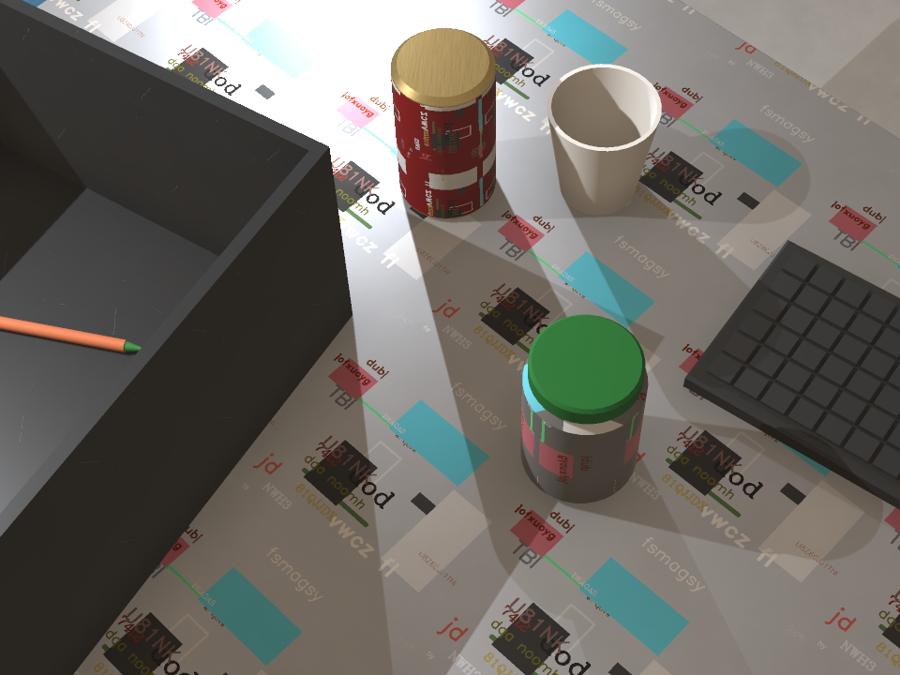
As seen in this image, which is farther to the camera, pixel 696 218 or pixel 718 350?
pixel 696 218

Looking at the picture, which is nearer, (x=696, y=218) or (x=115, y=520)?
(x=115, y=520)

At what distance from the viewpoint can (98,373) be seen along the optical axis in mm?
1000

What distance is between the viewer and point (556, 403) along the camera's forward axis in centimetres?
85.8

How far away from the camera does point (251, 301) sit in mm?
882

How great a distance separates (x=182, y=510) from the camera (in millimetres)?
925

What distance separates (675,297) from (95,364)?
14.86 inches

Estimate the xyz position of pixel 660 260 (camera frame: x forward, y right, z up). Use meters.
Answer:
(1.041, 0.140, 0.051)

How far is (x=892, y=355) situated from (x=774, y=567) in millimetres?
161

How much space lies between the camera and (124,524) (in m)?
0.866

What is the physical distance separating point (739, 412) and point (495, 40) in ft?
1.160

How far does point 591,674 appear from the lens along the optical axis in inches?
34.90

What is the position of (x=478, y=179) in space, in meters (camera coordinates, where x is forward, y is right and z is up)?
(1.036, 0.019, 0.104)

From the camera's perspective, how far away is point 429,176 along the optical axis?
1024mm

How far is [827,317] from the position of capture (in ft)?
3.258

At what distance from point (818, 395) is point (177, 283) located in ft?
1.375

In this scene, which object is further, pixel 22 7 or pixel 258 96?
pixel 258 96

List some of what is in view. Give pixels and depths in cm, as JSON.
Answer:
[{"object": "cup", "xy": [601, 121], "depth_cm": 106.2}]
